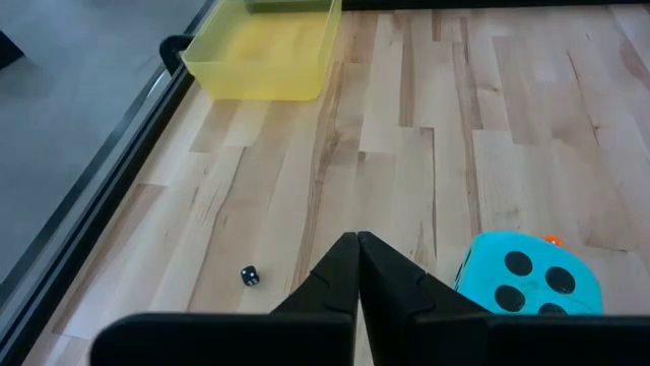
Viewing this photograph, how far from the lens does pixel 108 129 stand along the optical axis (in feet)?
6.223

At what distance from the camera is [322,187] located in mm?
366

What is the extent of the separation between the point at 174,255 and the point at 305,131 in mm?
208

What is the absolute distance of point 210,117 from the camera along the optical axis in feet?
1.493

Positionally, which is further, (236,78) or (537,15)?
(537,15)

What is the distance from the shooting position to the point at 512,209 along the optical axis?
325 millimetres

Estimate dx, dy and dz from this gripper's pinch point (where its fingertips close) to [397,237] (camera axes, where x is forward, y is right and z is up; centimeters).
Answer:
(21.3, 5.8, -3.1)

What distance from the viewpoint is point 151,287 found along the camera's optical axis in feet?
1.052

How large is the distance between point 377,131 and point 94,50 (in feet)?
9.396

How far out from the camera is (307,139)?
0.411 metres

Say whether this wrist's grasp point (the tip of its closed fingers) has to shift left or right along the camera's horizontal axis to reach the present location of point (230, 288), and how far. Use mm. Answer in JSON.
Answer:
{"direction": "left", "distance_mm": 103}

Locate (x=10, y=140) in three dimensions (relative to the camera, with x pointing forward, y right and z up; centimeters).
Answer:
(192.3, -187.1, 26.7)

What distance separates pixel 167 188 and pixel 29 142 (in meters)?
2.168

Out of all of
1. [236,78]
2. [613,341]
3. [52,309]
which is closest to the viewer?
[613,341]

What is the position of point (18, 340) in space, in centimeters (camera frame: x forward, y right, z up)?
(29.2, -27.6, -13.7)

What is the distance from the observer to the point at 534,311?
0.652 feet

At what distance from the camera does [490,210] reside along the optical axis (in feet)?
1.073

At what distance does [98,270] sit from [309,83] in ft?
1.055

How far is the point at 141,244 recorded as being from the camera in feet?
1.149

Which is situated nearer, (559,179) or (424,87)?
(559,179)

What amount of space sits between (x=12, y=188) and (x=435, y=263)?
2236 millimetres

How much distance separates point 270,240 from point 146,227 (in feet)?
0.473

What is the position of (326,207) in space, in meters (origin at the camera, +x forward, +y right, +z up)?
(0.351, -0.001, -0.023)

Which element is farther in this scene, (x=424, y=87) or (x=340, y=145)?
(x=424, y=87)

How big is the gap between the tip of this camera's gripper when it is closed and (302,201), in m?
0.252

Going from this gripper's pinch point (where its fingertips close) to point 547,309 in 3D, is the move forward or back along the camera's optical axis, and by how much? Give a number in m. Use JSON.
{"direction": "forward", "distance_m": 0.089}

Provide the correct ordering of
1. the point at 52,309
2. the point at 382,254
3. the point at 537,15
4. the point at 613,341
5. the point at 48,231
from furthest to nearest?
the point at 48,231 → the point at 537,15 → the point at 52,309 → the point at 382,254 → the point at 613,341
